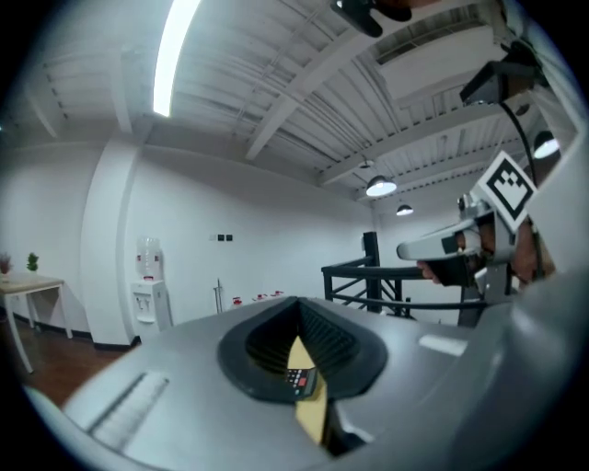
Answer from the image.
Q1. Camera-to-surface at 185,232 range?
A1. About 4.7 feet.

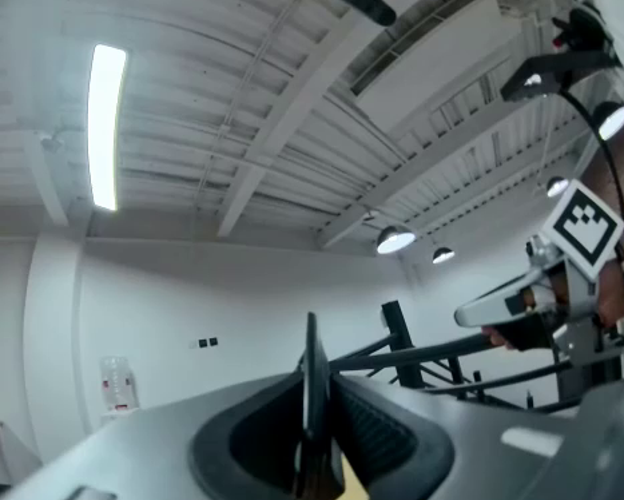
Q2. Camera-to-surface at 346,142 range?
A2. About 6.4 feet.

